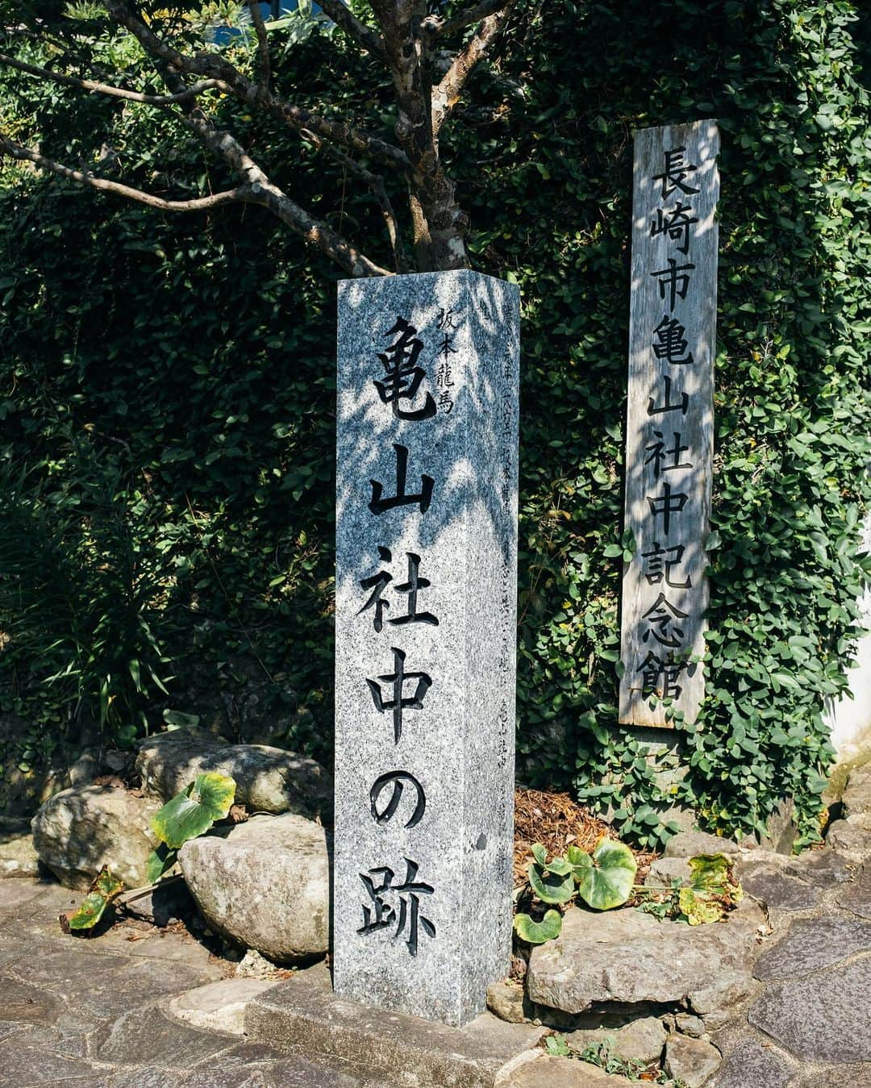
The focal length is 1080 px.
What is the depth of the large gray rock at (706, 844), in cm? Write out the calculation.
Edge pixels: (665, 847), (739, 847)
Physical size ≈ 32.5 cm
Size in the image = 739 - 665 = 74 px
Depth = focal length · physical size / size in the image = 1080 · 32.5 / 74 = 474.3 cm
